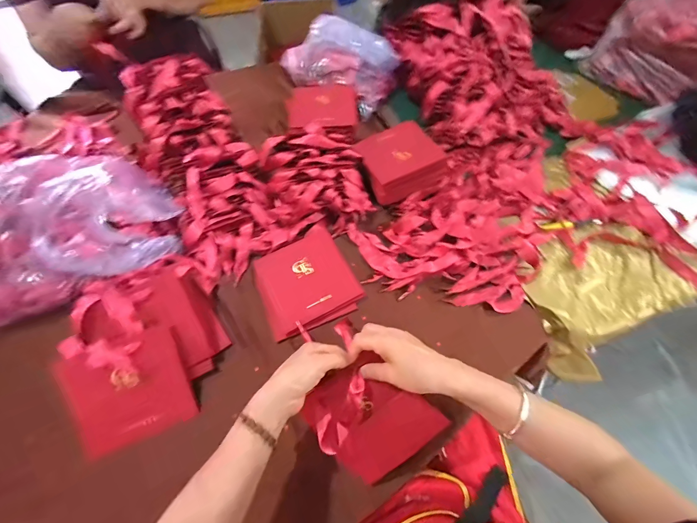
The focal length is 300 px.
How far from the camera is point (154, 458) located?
1.451 ft

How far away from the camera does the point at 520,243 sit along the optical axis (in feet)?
1.73

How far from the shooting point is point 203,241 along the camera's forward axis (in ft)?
1.74

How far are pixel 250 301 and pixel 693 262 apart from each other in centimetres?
77.1

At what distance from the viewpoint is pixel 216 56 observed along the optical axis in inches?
45.83

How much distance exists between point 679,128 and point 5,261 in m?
1.26

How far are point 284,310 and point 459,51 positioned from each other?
2.326 feet

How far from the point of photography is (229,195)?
1.747 ft

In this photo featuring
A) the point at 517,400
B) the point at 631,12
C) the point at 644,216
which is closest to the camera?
the point at 517,400

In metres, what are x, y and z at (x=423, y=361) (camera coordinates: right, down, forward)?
(0.084, 0.111, 0.333)

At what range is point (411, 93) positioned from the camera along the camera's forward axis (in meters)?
0.74

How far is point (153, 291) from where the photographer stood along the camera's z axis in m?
0.43

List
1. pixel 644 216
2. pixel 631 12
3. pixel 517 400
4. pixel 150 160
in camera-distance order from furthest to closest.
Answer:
pixel 631 12 > pixel 150 160 > pixel 644 216 > pixel 517 400

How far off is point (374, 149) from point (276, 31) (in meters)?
1.27

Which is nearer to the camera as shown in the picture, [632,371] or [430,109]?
[430,109]

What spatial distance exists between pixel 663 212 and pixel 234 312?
0.79m

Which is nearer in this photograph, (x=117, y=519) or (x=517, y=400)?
(x=517, y=400)

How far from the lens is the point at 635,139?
647 mm

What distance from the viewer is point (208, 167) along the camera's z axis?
51.9 cm

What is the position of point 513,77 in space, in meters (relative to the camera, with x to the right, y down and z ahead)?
(0.394, -0.440, 0.720)

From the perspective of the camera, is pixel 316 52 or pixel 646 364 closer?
pixel 316 52

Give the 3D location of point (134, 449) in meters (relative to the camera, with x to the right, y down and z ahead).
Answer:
(-0.305, 0.269, 0.430)

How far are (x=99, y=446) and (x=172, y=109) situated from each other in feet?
2.13
